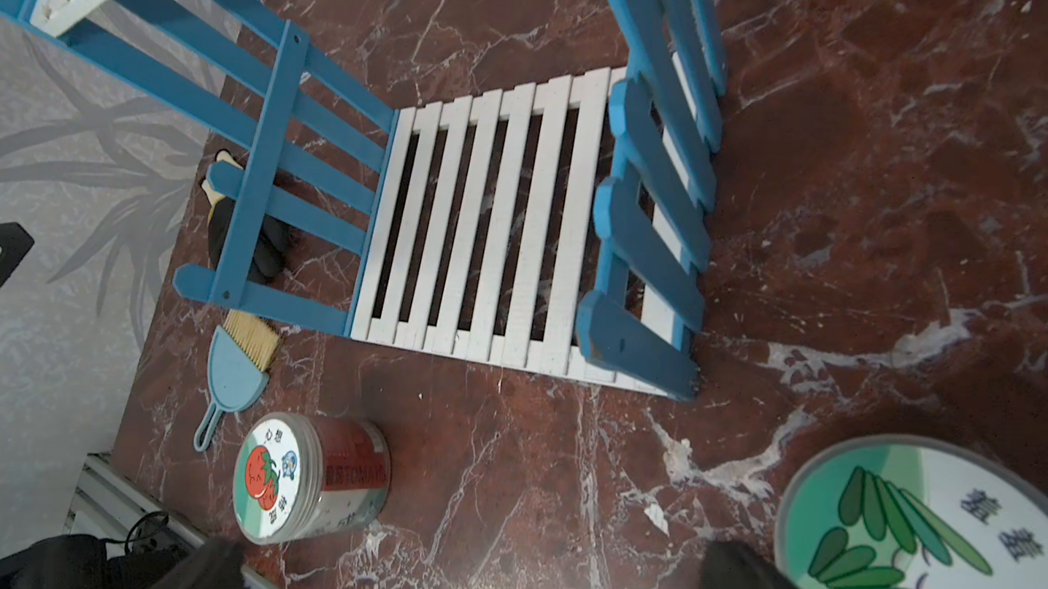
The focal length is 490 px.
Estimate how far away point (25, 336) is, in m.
0.653
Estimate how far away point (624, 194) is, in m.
0.173
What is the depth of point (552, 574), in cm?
31.1
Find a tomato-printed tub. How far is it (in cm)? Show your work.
Location: (314, 464)
Edge pixels: (234, 478), (389, 478)
Span in pixels = 389 - 234 = 155 px
Real span: about 11.5 cm
Distance = focal length * real span / span in pixels = 490 * 11.5 / 155 = 36.4 cm
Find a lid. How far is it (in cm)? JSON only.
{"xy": [271, 455], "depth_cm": 35.8}
